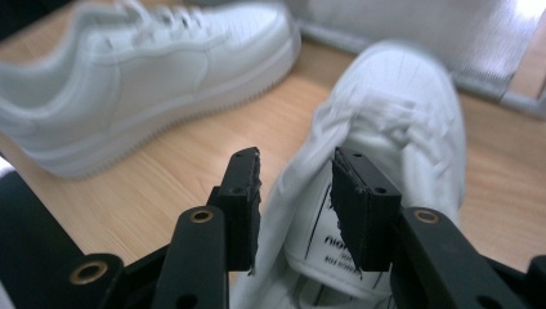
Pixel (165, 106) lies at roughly 252 mm from the camera.
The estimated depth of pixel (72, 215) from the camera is 240 mm.
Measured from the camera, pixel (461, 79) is 256 mm away.
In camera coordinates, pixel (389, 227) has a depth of 74 mm.
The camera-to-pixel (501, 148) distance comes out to 216 mm.
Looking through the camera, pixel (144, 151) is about 269 mm away.
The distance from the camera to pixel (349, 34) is 319 mm.
